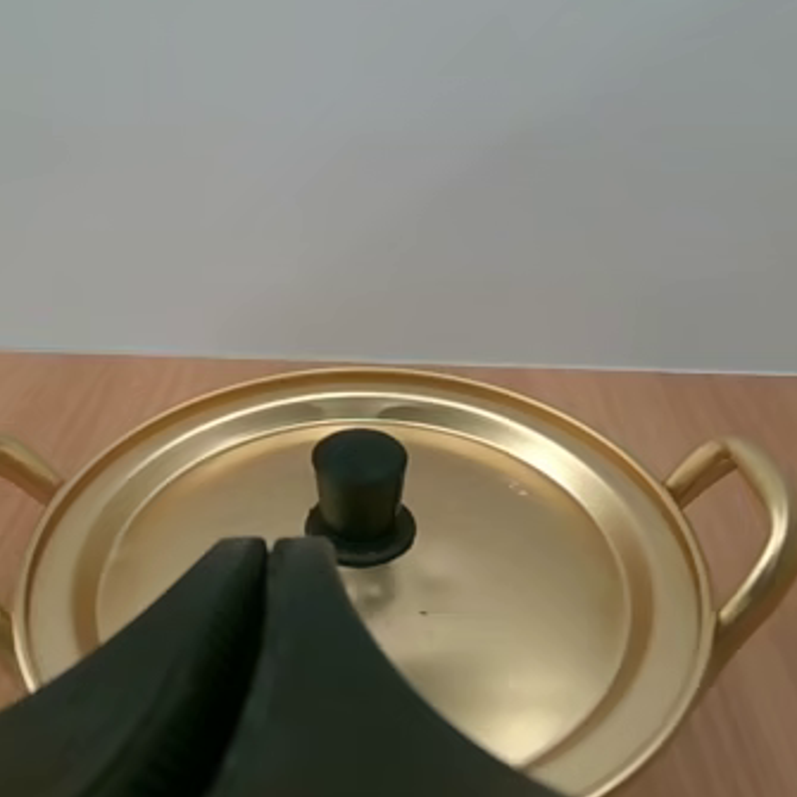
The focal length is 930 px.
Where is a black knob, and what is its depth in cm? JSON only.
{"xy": [358, 484], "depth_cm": 21.4}
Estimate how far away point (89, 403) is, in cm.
41.1
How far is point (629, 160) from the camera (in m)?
0.389
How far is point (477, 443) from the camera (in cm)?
28.1
